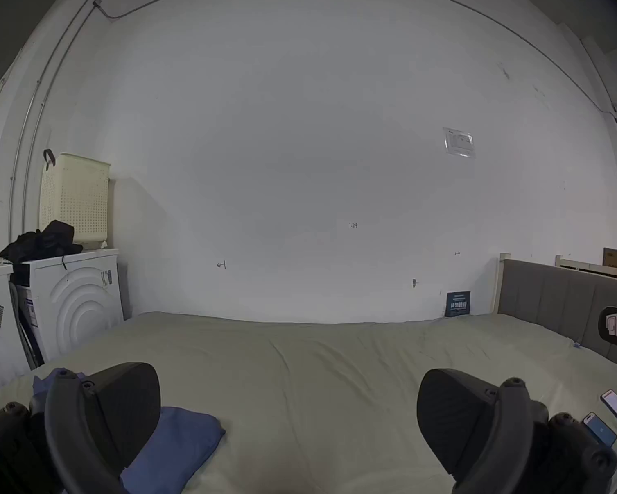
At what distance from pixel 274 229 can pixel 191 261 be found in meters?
0.461

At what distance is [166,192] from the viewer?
3.498 feet

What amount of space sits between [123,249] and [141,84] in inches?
43.45

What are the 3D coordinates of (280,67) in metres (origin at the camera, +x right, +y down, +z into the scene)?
(-0.138, -1.018, 1.055)

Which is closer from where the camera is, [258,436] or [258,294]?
[258,436]

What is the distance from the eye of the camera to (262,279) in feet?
3.595

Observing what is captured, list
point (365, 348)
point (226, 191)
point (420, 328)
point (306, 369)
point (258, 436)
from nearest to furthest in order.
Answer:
point (258, 436) < point (306, 369) < point (365, 348) < point (420, 328) < point (226, 191)

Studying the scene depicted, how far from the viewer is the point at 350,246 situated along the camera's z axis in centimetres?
110.2

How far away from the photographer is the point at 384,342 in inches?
32.39

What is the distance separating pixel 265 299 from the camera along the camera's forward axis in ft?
3.605

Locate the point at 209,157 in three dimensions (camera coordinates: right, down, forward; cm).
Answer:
(-50.2, -46.8, 106.7)

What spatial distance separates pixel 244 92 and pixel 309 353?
1.292 metres

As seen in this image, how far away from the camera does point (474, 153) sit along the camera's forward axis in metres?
1.102

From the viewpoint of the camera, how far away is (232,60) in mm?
1043

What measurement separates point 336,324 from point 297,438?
0.699 m

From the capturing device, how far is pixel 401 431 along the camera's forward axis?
1.197 feet

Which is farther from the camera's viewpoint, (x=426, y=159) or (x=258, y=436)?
(x=426, y=159)

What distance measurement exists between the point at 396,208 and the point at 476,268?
619 millimetres

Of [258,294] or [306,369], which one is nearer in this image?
[306,369]

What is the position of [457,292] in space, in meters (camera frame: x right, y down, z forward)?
(0.847, 0.246, 1.128)

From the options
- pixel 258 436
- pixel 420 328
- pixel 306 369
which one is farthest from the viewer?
pixel 420 328

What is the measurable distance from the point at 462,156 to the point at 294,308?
1268 mm

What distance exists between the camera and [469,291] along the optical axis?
1.130 m
